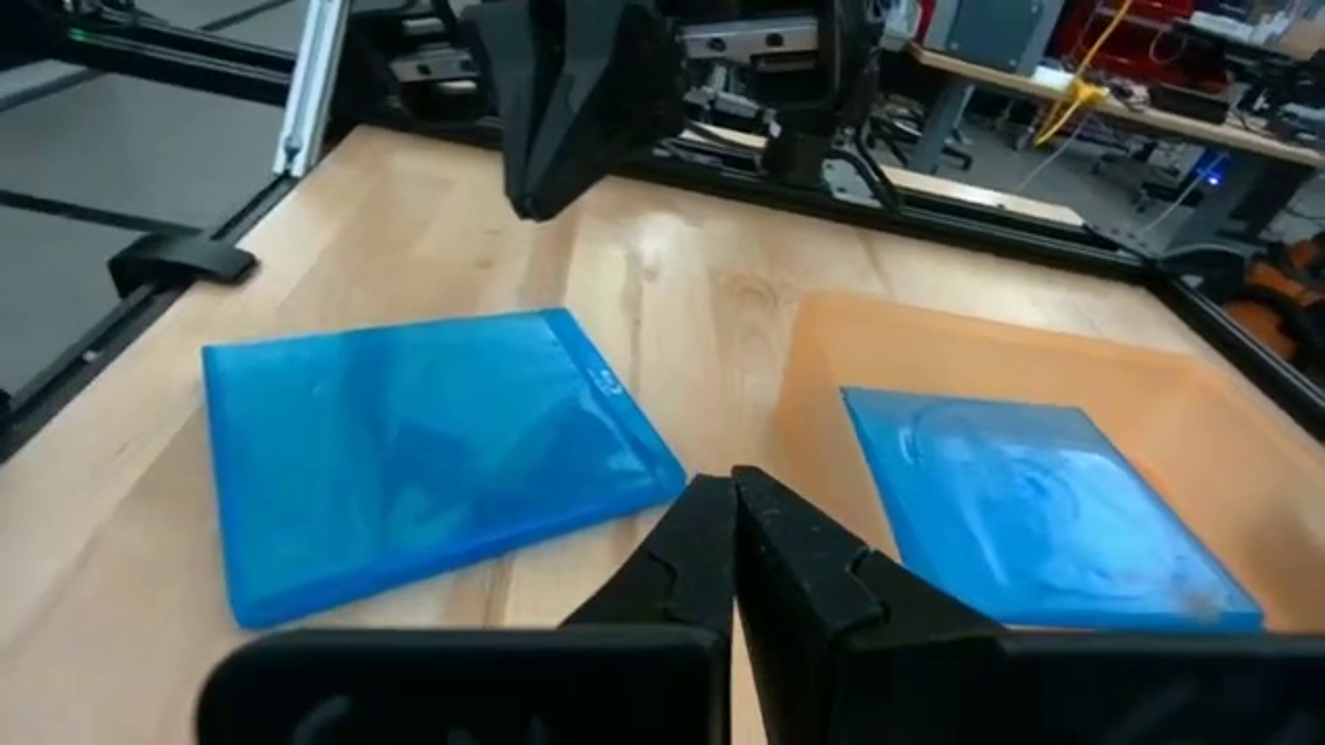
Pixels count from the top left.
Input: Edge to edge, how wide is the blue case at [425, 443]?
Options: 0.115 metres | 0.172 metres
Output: 0.172 metres
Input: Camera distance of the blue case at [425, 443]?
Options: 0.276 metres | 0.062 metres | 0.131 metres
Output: 0.276 metres
